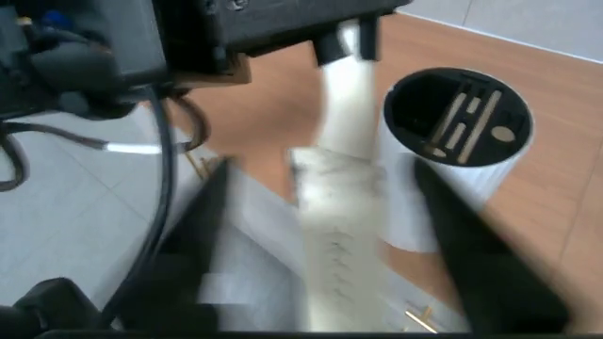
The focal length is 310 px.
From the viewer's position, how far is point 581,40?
1.956ft

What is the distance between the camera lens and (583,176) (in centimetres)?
49.2

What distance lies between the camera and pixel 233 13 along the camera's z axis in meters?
0.13

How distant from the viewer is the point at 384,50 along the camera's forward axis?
757mm

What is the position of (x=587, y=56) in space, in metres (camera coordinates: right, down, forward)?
(0.573, -0.225, 0.608)

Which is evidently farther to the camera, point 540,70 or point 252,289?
point 252,289

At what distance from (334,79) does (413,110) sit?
0.24m

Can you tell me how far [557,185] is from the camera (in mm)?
487

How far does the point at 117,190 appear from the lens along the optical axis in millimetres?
1104

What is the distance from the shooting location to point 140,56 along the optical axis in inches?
4.62

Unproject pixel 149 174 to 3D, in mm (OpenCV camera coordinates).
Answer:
(-575, 20, 1170)

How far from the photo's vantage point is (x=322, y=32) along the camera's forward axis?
0.15 meters

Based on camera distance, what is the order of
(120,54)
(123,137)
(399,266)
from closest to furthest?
(120,54)
(399,266)
(123,137)

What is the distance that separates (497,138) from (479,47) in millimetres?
534

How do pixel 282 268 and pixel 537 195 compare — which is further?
pixel 282 268

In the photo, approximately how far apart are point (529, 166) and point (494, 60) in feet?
1.03

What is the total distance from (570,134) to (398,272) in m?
0.42

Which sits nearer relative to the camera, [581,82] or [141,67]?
[141,67]

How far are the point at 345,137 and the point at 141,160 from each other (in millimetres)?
1154

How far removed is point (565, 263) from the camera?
0.41 m

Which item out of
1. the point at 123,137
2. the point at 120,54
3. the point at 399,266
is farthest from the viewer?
the point at 123,137

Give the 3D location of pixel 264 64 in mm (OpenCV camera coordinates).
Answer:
(-94, -276, 807)

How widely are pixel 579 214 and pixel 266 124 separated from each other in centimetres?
55.9
